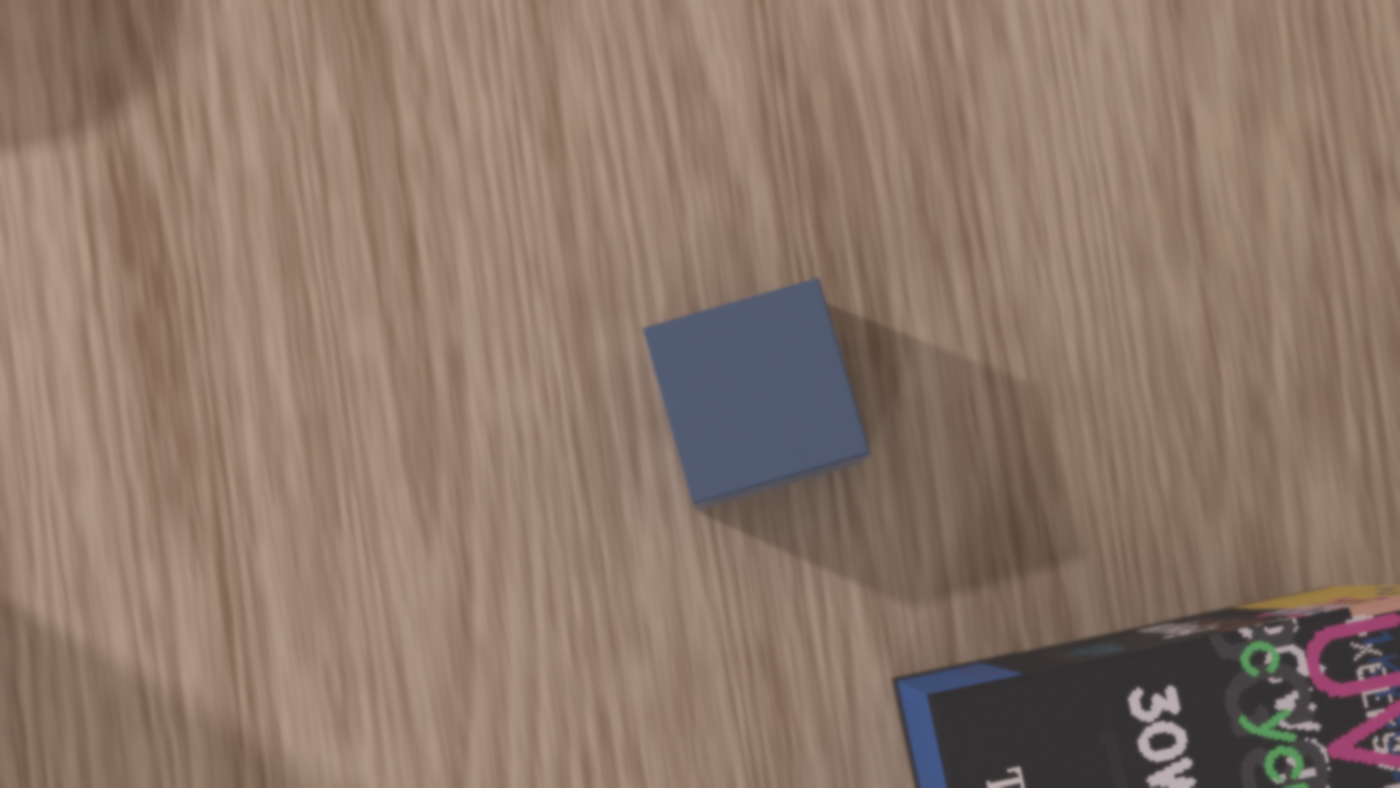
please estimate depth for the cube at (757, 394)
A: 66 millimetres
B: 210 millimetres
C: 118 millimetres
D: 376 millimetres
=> D
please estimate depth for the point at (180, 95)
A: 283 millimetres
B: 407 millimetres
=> B
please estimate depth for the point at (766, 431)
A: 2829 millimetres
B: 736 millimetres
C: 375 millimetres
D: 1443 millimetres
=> C
